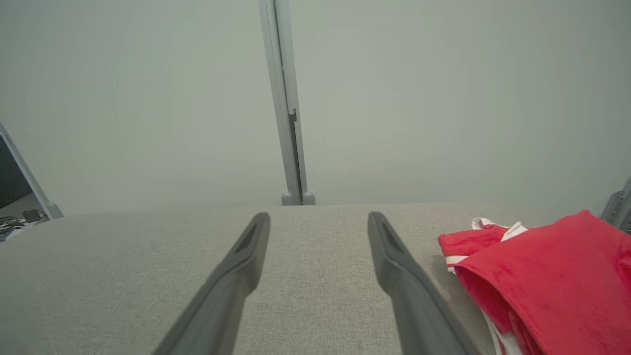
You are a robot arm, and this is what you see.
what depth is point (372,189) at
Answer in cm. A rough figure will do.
Somewhere near 79cm.
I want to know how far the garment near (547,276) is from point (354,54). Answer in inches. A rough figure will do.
Somewhere around 24in.
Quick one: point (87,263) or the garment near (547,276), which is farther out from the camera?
Point (87,263) is further away.
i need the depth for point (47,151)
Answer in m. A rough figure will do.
That's 0.84m.
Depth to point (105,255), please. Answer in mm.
It's roughly 374mm from the lens.
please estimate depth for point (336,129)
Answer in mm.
708mm.
